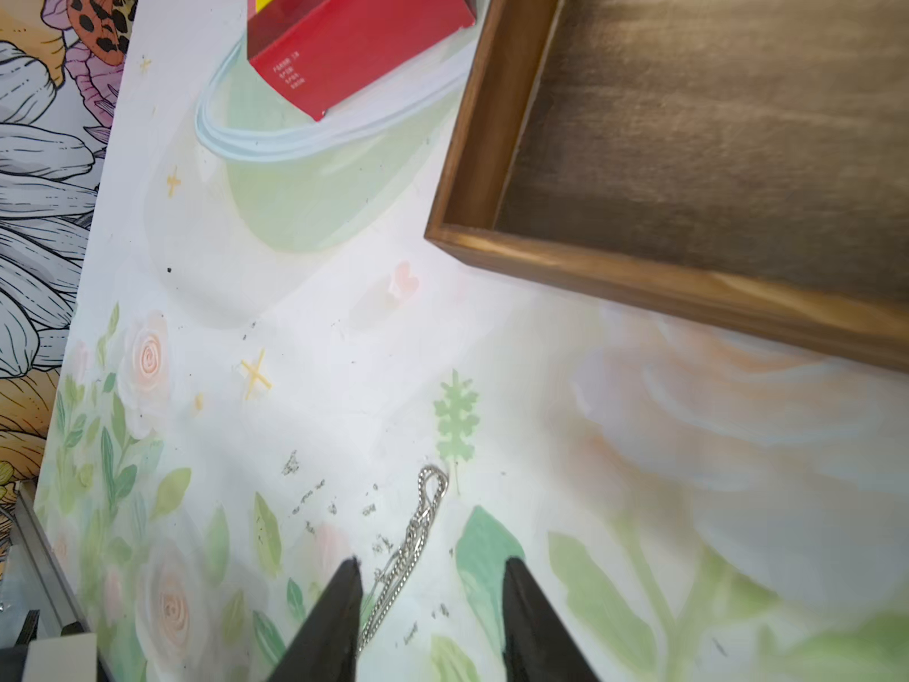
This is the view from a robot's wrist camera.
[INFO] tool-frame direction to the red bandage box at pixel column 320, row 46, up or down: up
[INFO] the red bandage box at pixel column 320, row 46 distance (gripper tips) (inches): 8.1
